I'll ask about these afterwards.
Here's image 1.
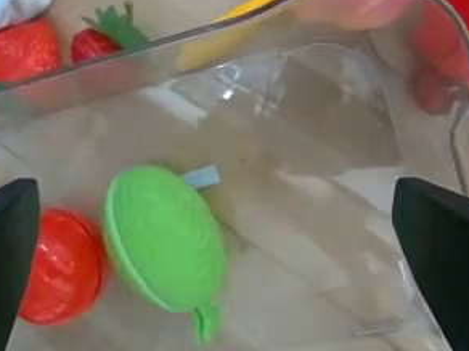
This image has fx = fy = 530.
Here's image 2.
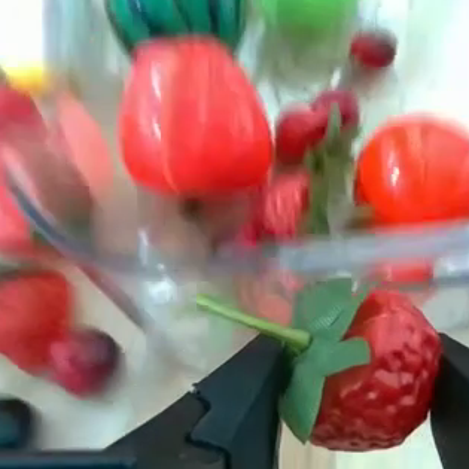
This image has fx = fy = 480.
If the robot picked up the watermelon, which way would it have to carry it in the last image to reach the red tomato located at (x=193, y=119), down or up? Down.
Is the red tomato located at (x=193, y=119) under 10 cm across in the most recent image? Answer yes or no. Yes.
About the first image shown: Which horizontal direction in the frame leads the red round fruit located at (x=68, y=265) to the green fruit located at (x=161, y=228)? Right.
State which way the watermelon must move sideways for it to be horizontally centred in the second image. Right.
